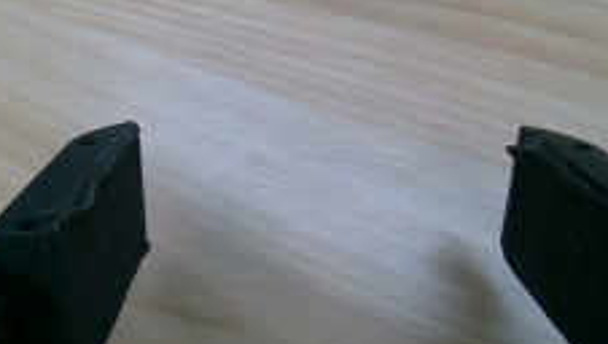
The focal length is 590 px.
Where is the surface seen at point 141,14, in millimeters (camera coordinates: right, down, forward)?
(-41, -39, 143)

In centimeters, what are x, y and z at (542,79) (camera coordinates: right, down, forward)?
(5.5, -2.2, 13.7)

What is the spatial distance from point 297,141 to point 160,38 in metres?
0.044

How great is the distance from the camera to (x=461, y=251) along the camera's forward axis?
118mm

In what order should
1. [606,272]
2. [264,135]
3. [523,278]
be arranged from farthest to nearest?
[264,135], [523,278], [606,272]

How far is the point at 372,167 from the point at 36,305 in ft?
0.253

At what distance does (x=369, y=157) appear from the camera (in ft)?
0.416

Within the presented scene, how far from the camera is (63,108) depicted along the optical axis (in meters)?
0.131

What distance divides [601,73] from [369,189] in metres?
0.063

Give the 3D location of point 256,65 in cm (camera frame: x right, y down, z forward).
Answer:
(-1.1, -2.5, 13.7)

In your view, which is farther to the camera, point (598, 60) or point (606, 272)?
point (598, 60)

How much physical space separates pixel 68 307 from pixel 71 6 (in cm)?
10.3

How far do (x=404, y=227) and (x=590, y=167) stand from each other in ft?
0.147

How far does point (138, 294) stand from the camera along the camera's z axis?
4.44 inches

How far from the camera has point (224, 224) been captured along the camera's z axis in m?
0.120

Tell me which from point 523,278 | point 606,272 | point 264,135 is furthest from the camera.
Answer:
point 264,135

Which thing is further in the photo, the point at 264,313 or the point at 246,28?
the point at 246,28

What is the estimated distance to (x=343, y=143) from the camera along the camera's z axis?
0.128 m

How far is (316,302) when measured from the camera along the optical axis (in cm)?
11.3

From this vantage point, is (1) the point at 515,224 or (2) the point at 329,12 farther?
(2) the point at 329,12

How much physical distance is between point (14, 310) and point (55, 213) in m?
0.012

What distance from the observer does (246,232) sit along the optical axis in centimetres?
11.9

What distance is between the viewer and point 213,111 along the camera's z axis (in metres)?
0.131
